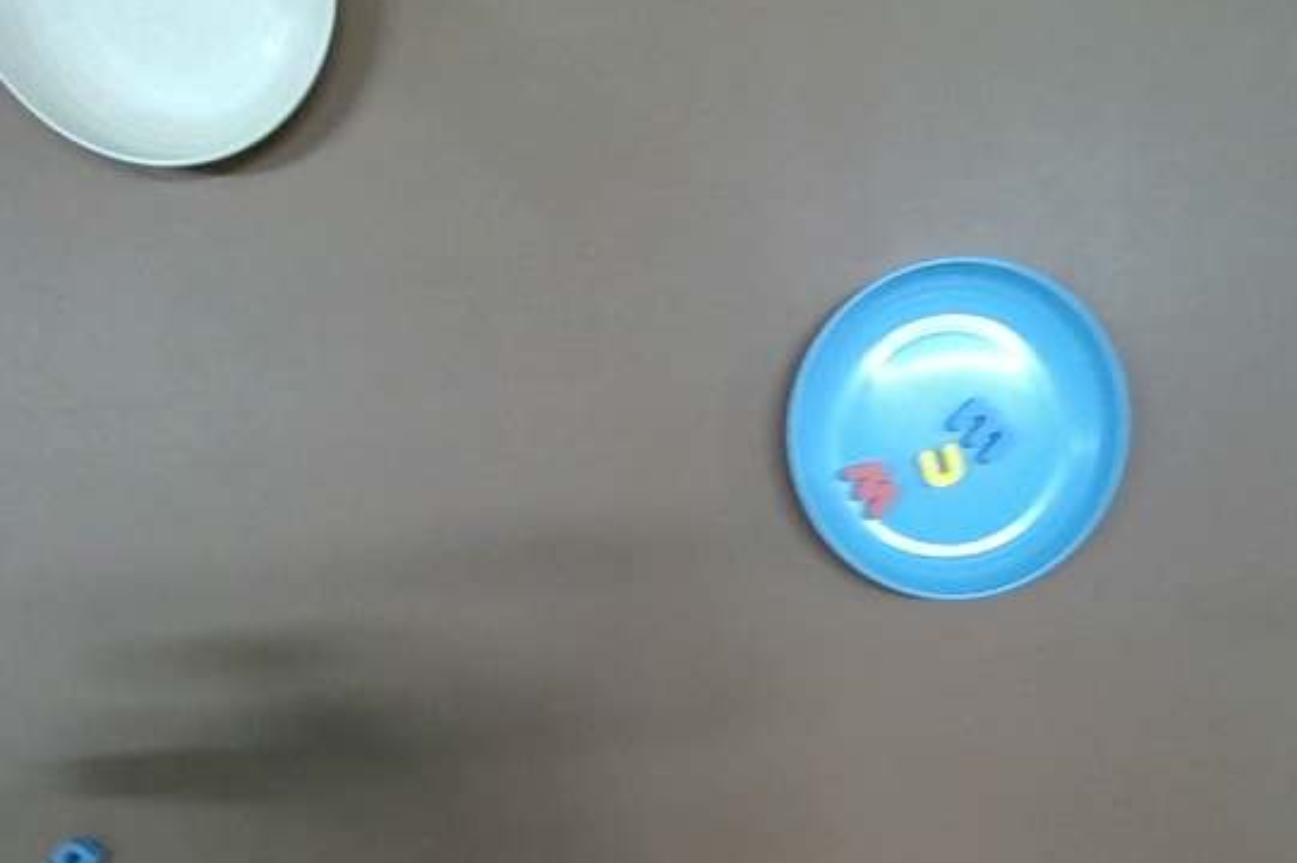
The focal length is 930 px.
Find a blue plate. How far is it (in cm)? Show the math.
Pixel: (962, 401)
Endpoints: (803, 506), (1114, 350)
Apparent size = sqrt((1114 - 803)^2 + (506 - 350)^2) = 348 px
Physical size ≈ 20.0 cm
Depth = focal length * physical size / apparent size = 930 * 20.0 / 348 = 53.4 cm
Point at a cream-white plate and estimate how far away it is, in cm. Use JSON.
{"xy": [161, 77], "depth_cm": 51.9}
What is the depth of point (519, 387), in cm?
55.6
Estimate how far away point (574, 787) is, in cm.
60.3
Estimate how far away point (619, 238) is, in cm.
54.1
